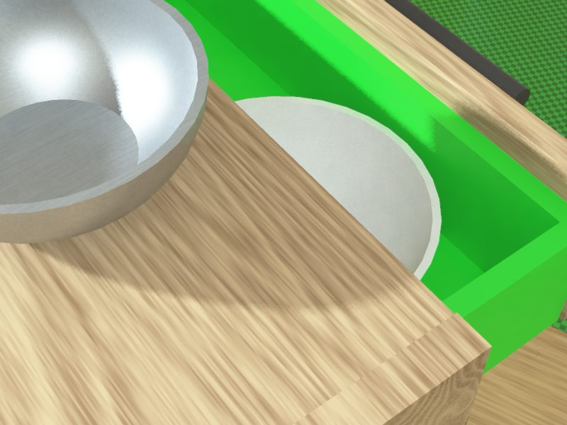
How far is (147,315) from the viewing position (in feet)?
0.81

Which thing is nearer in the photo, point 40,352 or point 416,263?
point 40,352

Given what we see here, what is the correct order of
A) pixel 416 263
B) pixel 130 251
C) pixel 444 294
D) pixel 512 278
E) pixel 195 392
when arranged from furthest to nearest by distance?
pixel 444 294, pixel 416 263, pixel 512 278, pixel 130 251, pixel 195 392

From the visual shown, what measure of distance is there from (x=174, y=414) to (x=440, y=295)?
0.15 meters

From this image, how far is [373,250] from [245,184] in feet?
0.14

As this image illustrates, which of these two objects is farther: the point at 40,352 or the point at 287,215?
the point at 287,215

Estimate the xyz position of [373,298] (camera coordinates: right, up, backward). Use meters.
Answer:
(0.024, -0.023, -0.251)

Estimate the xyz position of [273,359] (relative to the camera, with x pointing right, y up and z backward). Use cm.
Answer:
(-0.2, -3.7, -23.9)

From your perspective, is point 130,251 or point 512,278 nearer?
point 130,251

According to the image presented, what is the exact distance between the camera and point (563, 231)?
30.0 cm

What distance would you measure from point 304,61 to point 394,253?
9.7cm

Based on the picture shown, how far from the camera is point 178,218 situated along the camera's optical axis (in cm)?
26.8

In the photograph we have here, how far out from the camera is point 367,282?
0.25 metres

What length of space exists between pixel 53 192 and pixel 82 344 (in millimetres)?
50

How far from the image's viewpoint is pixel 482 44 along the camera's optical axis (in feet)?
6.47

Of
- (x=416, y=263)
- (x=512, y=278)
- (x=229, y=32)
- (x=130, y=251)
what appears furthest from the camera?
(x=229, y=32)

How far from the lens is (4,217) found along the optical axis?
0.23 metres

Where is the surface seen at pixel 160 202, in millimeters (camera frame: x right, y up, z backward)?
(-35, 3, -272)

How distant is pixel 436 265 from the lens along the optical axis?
0.35 m

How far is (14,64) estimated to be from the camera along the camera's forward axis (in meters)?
0.29

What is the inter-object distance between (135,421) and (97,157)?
0.281ft

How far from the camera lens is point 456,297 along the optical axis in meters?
0.28

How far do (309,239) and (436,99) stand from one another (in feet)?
0.33
